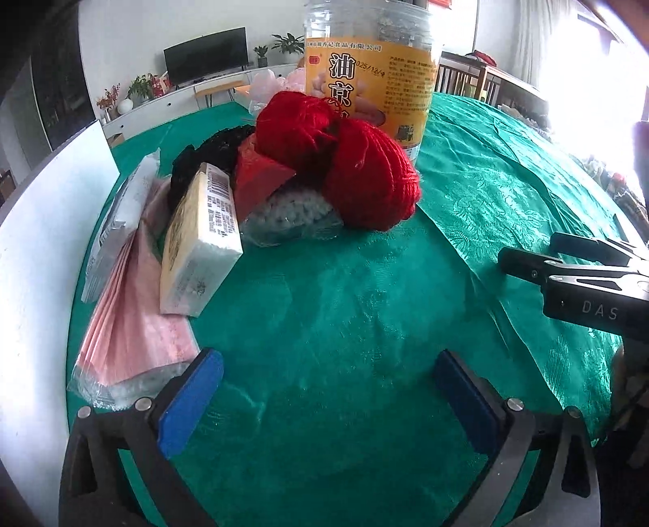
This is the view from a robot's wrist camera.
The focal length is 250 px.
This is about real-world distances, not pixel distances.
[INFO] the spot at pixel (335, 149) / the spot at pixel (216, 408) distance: 6.2 inches
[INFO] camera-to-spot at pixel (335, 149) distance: 5.4 inches
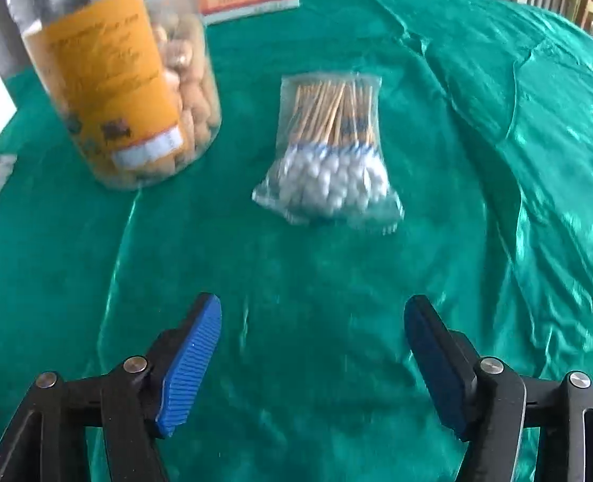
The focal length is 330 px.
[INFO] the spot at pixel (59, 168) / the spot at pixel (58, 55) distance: 5.7 inches
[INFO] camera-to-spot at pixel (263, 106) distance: 8.9 inches
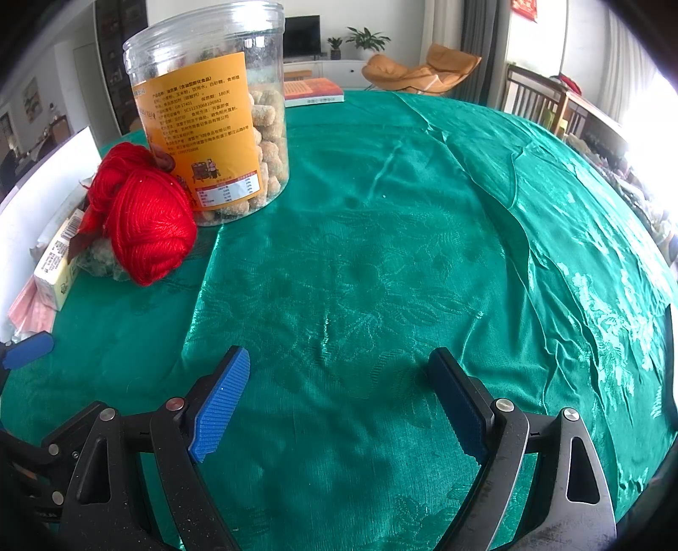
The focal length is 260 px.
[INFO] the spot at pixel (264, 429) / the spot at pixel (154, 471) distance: 2.7 inches
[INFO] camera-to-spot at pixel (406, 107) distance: 14.3 inches
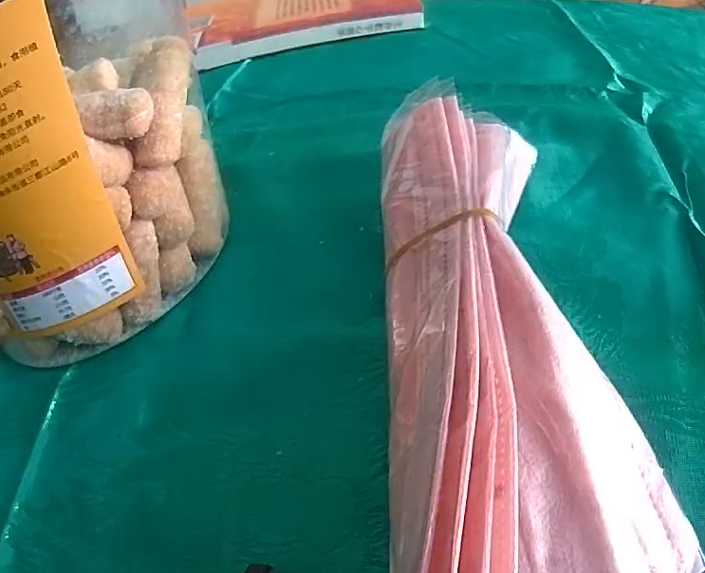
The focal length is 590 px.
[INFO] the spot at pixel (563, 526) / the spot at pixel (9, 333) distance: 7.3 inches
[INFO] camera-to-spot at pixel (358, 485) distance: 5.2 inches
